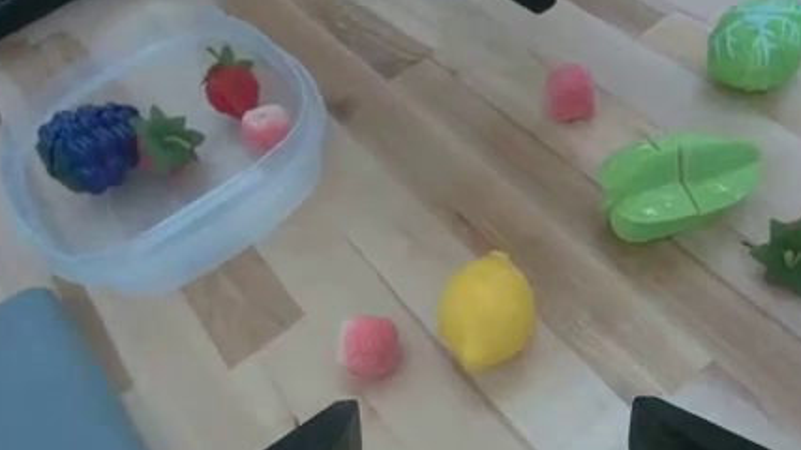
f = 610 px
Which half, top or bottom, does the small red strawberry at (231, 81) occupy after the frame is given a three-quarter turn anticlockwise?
Top
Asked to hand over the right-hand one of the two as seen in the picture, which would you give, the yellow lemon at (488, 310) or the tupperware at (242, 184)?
The yellow lemon
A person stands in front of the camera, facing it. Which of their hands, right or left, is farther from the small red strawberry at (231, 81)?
Left
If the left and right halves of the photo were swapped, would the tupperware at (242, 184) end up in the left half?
No
